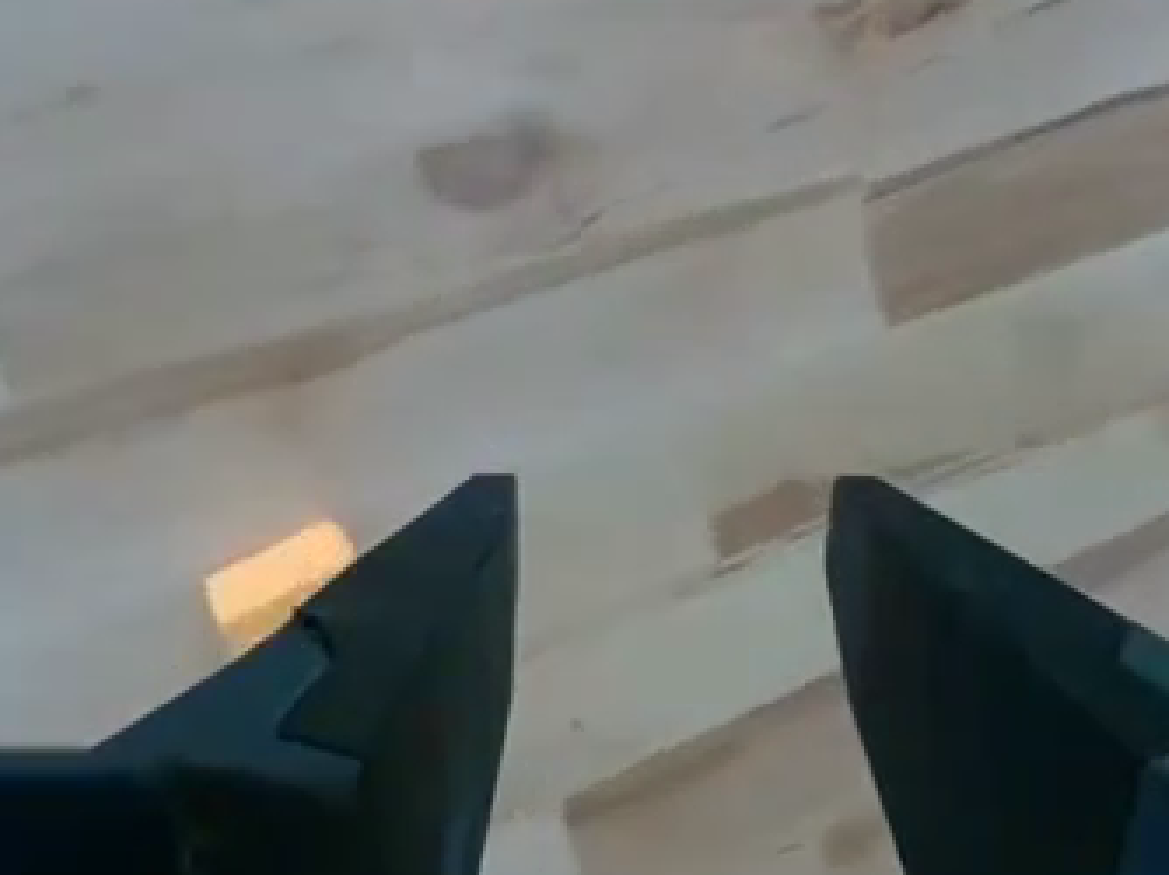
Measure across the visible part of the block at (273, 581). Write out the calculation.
Physical size ≈ 3.4 cm
Edges: (214, 622), (348, 532)
Size in pixels = sqrt((348 - 214)^2 + (622 - 532)^2) = 161 px
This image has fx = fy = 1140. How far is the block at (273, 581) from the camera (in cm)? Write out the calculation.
Depth = focal length * physical size / size in pixels = 1140 * 3.4 / 161 = 24.1 cm
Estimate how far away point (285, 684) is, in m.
0.065
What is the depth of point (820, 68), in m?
0.291
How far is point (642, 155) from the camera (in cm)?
27.4
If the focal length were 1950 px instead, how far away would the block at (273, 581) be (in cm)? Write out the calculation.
Depth = focal length * physical size / size in pixels = 1950 * 3.4 / 161 = 41.2 cm
